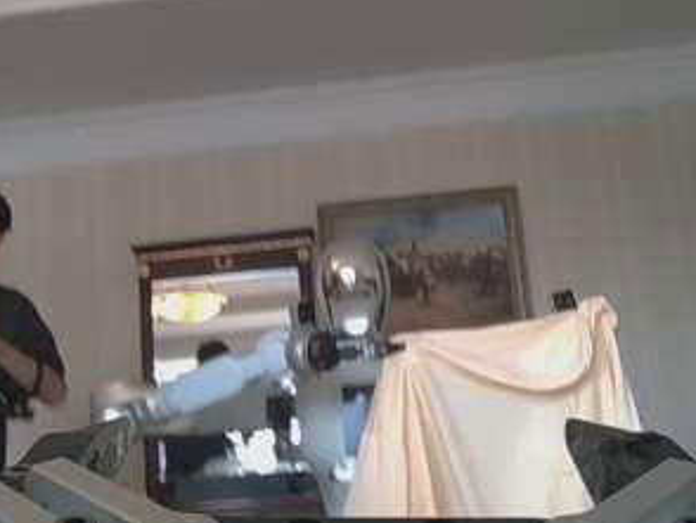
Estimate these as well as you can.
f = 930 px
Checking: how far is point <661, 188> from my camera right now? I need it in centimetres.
around 375.0 cm
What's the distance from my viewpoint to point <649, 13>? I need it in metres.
around 3.501 m
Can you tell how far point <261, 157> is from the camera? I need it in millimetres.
around 3898 mm
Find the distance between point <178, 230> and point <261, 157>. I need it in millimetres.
around 464 mm
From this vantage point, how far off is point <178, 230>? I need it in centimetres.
around 385.8 cm
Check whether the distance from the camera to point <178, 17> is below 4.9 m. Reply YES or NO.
YES
